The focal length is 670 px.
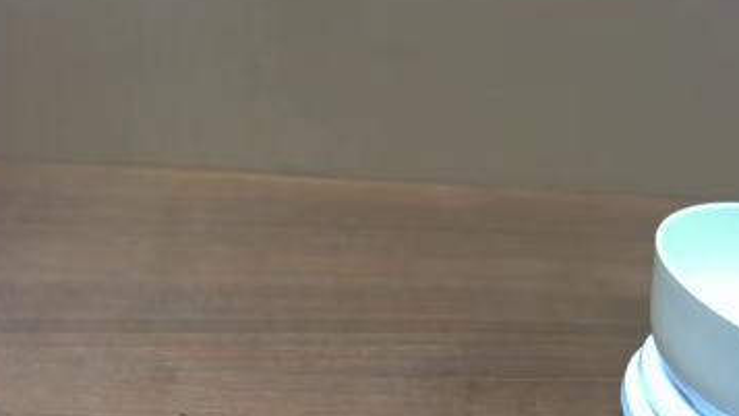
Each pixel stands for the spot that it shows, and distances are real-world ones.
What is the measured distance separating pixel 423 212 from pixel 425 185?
56mm

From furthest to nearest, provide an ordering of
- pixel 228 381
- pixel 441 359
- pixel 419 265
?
pixel 419 265 → pixel 441 359 → pixel 228 381

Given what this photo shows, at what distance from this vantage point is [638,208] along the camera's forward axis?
614mm

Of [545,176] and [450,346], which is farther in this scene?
[545,176]

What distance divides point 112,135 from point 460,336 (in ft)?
1.230

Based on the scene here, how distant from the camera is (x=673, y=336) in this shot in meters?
0.303

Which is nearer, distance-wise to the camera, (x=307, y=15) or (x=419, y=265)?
(x=419, y=265)

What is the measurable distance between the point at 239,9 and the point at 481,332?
0.332m

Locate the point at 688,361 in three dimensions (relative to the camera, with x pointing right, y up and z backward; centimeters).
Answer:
(14.4, -6.9, -29.6)

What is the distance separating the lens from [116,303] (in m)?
0.420

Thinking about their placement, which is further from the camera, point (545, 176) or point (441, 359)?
point (545, 176)

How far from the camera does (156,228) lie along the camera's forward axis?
510mm

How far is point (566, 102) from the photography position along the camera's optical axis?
1.984 feet

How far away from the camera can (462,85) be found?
23.48 inches

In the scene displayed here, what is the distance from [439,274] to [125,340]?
8.54 inches

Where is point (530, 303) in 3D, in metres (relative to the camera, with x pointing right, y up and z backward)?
(0.110, -0.066, -0.456)

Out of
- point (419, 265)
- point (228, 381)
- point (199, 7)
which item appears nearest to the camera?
point (228, 381)

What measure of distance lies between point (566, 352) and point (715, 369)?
13.1 centimetres

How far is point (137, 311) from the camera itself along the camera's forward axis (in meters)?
0.412

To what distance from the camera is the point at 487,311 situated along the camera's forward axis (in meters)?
0.441

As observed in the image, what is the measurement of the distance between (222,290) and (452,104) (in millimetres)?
277

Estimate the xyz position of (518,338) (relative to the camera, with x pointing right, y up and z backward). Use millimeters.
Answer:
(94, -82, -417)

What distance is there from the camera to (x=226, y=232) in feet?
1.680
